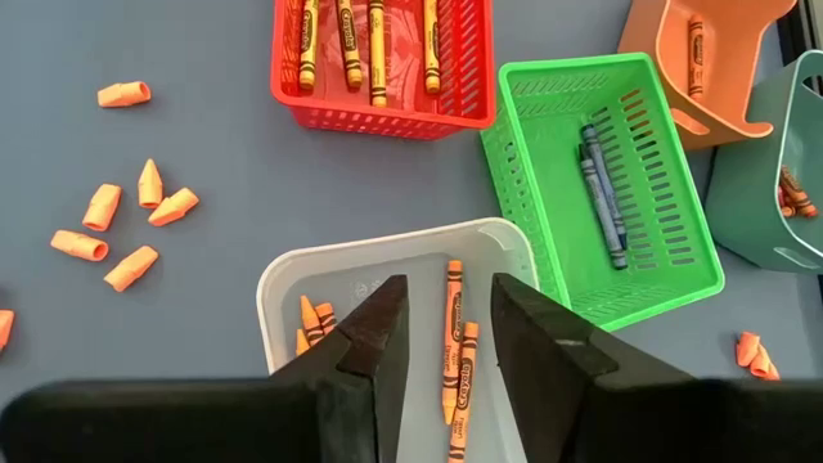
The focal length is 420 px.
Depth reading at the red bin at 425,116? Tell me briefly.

Maybe 208 mm.

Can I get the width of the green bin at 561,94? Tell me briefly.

Somewhere near 112 mm.

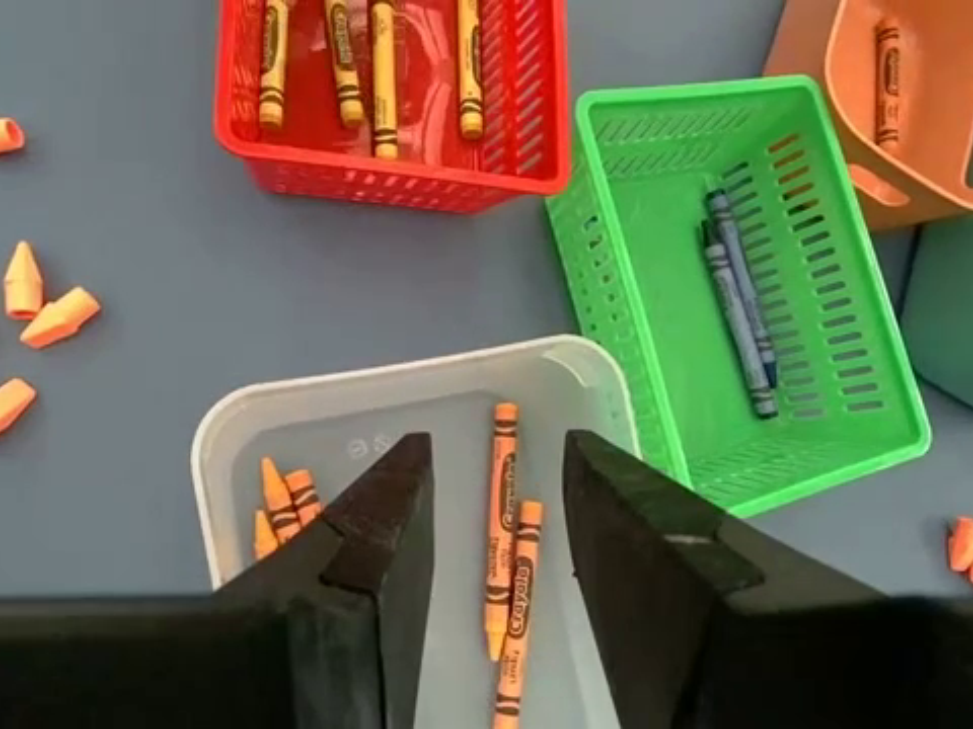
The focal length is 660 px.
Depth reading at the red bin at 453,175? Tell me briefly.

Maybe 207 mm.

